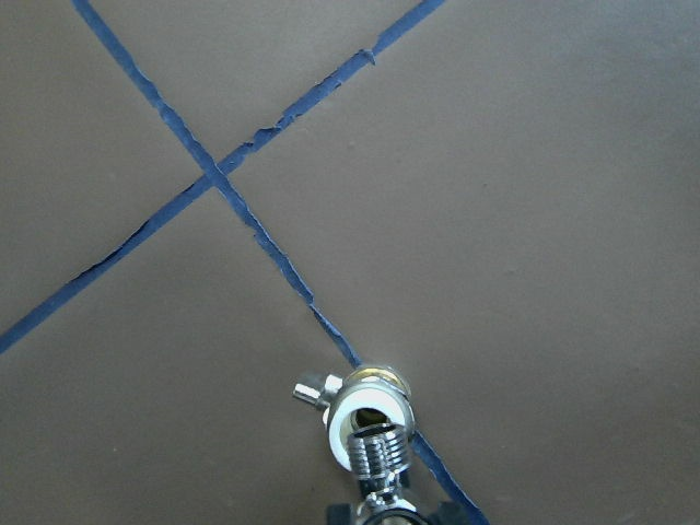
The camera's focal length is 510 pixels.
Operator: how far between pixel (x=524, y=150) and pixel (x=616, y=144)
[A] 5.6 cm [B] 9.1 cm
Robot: [A]
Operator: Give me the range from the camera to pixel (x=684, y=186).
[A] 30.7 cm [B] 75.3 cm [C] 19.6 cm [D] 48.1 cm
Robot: [A]
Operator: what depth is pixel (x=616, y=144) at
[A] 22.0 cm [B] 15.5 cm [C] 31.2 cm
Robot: [C]
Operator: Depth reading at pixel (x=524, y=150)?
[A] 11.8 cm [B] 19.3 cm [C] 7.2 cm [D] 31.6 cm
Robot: [D]
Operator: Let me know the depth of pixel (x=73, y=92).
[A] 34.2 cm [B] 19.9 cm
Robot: [A]
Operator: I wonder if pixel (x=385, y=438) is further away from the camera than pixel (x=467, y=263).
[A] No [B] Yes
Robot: [A]
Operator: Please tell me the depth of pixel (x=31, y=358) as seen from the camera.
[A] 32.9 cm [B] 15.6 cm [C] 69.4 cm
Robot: [A]
